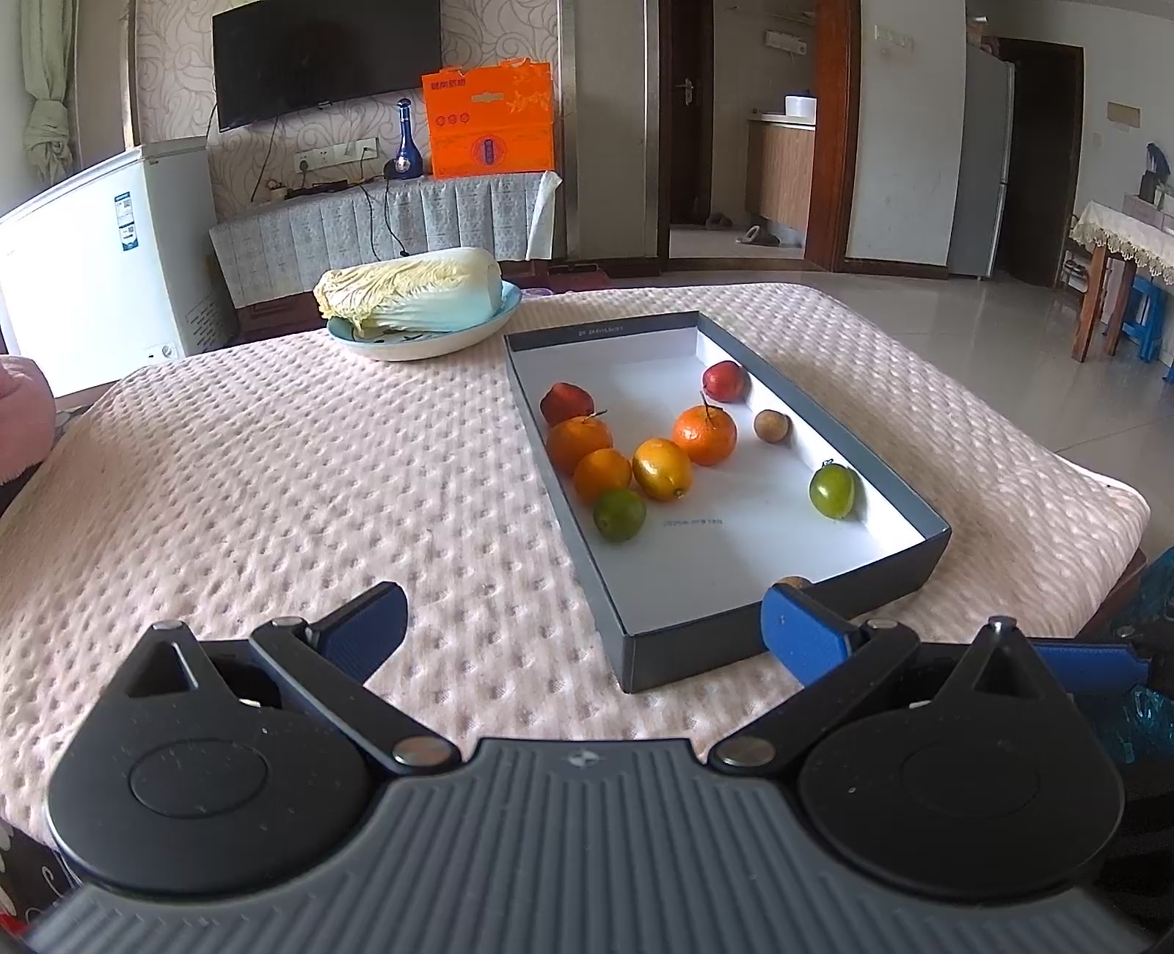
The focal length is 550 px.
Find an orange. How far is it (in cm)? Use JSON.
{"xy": [601, 472], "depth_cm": 29.7}
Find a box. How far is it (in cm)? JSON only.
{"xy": [491, 117], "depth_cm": 146.8}
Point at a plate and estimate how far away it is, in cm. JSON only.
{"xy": [401, 346], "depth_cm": 45.6}
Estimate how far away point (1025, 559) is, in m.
0.248
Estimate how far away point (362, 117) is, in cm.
168.2
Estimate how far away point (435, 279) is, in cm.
48.5
